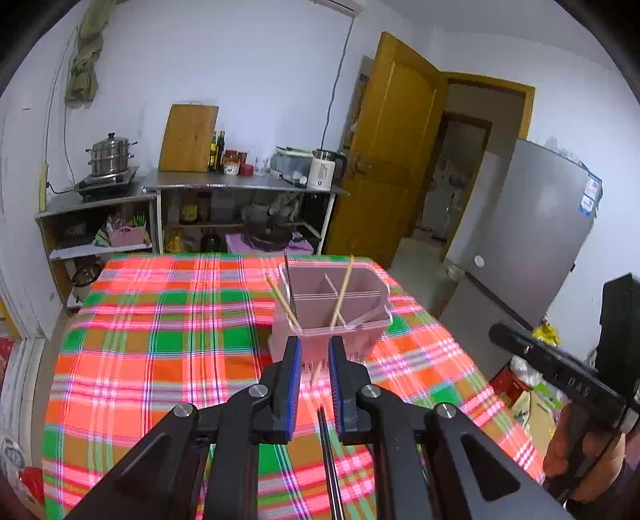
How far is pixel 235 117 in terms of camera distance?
1268mm

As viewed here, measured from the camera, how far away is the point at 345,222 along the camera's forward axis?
68.33 inches

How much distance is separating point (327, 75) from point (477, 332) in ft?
6.312

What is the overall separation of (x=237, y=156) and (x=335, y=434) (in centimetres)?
160.1

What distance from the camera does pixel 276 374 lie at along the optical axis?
91 millimetres

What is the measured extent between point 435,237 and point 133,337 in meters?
4.203

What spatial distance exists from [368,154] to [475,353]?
139.8 centimetres

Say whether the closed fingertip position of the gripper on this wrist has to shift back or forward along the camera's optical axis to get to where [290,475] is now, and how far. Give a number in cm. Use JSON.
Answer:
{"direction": "forward", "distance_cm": 8.3}

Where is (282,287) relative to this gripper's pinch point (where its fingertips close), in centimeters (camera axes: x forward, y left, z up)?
(16.7, 4.2, 2.6)

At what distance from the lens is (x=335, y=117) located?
1.568 metres

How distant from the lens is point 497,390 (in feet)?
3.301

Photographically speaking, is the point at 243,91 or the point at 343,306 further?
the point at 243,91

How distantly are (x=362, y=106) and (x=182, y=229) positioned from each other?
1410 mm

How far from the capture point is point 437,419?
6.0 cm

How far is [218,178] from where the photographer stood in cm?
120.4

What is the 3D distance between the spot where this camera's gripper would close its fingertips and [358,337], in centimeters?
19.9

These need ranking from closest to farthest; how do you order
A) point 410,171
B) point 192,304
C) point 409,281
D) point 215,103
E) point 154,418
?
point 154,418 < point 192,304 < point 215,103 < point 410,171 < point 409,281

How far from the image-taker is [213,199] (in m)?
1.402

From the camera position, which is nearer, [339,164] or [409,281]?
[339,164]

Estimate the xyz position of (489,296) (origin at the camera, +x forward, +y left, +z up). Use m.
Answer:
(0.990, -0.843, -0.082)

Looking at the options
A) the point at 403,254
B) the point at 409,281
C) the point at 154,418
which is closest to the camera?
the point at 154,418

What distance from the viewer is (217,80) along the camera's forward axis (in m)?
1.061

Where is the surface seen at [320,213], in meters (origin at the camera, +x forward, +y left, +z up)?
(1.642, -0.020, 0.451)

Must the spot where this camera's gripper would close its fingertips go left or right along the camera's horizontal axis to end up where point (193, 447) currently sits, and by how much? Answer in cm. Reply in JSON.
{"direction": "left", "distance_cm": 3.6}

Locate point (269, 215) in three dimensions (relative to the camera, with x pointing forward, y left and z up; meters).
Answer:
(1.643, 0.334, 0.449)

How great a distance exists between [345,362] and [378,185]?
1.804 metres

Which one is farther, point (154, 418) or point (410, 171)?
point (410, 171)
